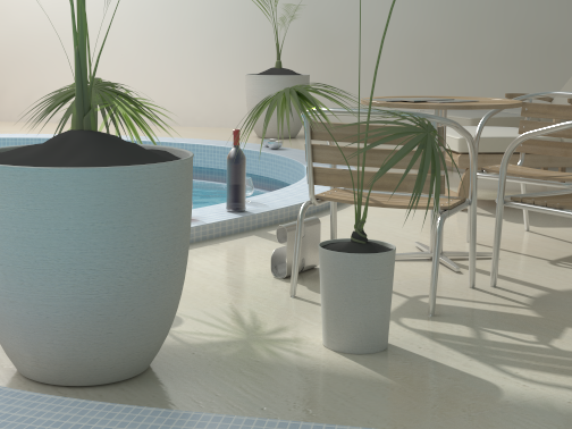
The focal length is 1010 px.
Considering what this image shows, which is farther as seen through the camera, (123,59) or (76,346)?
(123,59)

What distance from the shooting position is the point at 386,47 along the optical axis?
10.9 metres

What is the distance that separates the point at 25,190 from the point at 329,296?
1.07m

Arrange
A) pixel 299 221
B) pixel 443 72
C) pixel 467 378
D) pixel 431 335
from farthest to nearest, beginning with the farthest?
1. pixel 443 72
2. pixel 299 221
3. pixel 431 335
4. pixel 467 378

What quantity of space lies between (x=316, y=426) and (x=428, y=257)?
7.56 feet

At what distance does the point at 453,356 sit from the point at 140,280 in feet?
3.50

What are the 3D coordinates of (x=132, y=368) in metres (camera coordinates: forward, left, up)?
(2.88, 0.44, -0.44)

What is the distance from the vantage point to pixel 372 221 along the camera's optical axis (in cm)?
557

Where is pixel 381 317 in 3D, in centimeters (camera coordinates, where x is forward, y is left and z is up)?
(323, -30, -32)

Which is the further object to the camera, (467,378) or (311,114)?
(311,114)

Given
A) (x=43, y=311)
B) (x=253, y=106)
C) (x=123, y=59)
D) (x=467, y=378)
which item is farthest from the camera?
(x=123, y=59)

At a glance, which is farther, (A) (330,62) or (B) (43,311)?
(A) (330,62)

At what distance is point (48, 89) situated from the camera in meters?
11.8

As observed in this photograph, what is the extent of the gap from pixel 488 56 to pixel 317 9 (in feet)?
6.20

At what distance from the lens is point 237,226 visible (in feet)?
17.0

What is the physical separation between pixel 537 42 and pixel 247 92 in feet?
10.0

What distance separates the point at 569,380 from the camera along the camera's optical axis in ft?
9.96

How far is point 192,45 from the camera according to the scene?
11.3 m

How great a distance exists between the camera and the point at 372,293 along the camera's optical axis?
3.19 m

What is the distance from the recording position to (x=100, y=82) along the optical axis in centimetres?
355

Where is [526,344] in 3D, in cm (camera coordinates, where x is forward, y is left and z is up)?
(338, -78, -42)

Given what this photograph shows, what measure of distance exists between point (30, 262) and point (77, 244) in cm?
14

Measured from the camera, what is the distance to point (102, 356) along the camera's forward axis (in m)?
2.79
